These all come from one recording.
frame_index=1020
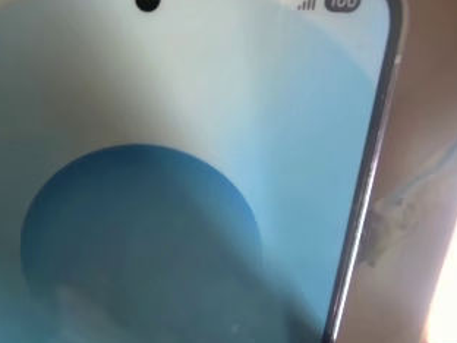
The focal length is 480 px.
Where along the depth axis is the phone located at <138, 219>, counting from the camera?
Its depth is about 0.074 m.
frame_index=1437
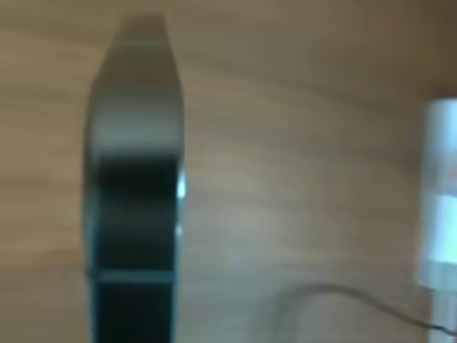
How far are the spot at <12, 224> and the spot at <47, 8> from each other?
It's about 0.147 m.
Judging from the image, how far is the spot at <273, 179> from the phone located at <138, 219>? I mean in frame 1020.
The distance is about 0.022 m.
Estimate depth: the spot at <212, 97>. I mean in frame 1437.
It's 0.389 m away.
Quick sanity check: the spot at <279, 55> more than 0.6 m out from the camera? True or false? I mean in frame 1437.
False.
